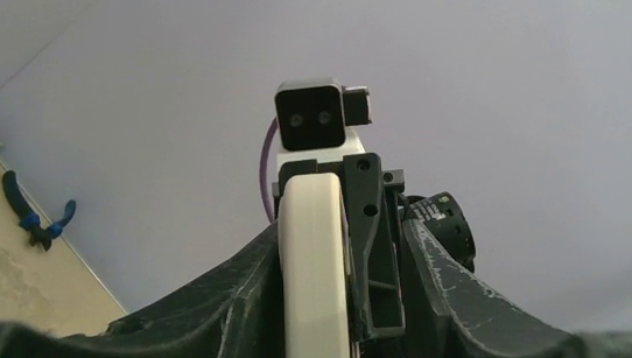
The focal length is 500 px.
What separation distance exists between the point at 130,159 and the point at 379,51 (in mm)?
446

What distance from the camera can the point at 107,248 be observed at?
0.875 meters

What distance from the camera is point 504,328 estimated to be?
0.232 ft

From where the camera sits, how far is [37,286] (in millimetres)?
713

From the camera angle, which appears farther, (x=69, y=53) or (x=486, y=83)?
(x=69, y=53)

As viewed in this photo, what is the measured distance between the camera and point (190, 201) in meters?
0.848

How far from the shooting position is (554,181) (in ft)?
2.441

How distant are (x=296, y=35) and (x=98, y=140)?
373 millimetres

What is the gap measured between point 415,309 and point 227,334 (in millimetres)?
43

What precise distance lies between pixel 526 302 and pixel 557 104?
31.4 cm

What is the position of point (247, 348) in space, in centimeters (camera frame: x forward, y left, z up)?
(9.3, 1.2, -3.0)

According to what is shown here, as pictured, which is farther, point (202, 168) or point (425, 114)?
point (202, 168)

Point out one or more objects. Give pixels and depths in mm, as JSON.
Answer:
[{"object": "case", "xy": [316, 304], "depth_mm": 103}]

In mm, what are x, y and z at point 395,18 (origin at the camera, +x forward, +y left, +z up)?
(781, -129, 259)

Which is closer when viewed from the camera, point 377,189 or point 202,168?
point 377,189

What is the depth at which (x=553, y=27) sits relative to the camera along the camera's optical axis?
29.01 inches

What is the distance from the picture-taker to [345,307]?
10.5cm

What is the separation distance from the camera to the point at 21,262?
0.721 meters
